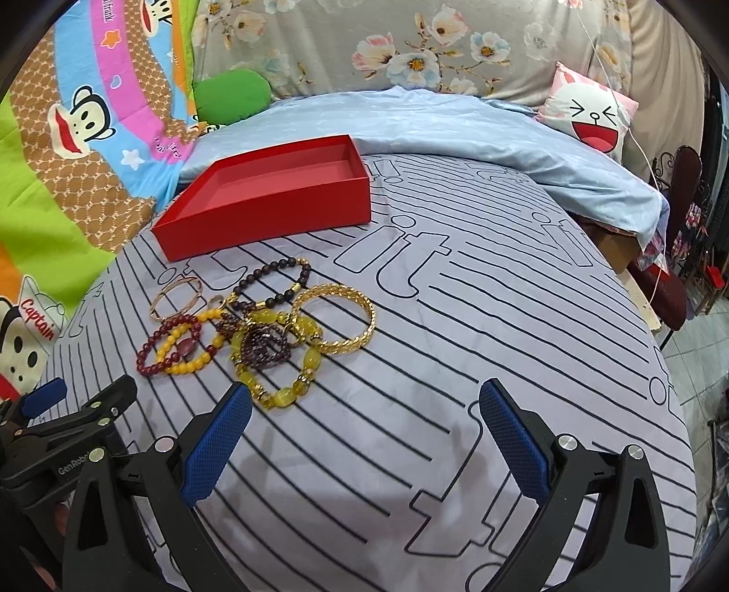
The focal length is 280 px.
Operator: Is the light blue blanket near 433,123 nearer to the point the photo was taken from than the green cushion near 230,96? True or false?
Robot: True.
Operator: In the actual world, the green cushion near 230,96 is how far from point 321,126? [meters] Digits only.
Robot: 0.638
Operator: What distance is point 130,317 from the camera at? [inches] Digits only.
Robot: 8.4
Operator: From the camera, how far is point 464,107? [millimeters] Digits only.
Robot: 748
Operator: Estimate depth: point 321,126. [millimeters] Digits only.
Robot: 528
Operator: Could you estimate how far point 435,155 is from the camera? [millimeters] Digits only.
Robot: 440
